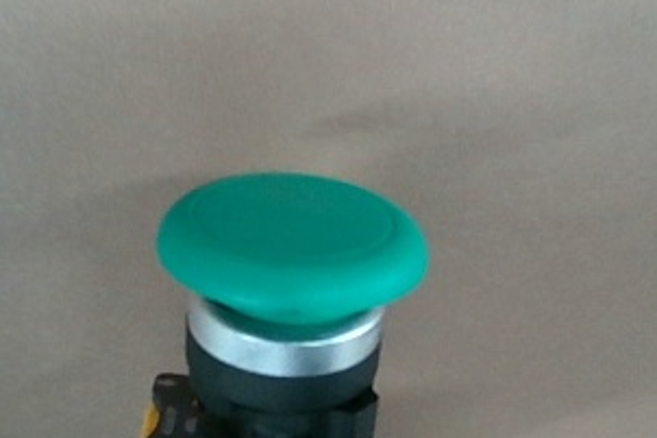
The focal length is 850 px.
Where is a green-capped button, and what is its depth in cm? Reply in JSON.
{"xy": [281, 249], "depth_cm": 13.1}
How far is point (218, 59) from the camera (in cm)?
16.0
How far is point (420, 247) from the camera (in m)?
0.135
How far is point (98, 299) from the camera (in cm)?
17.3
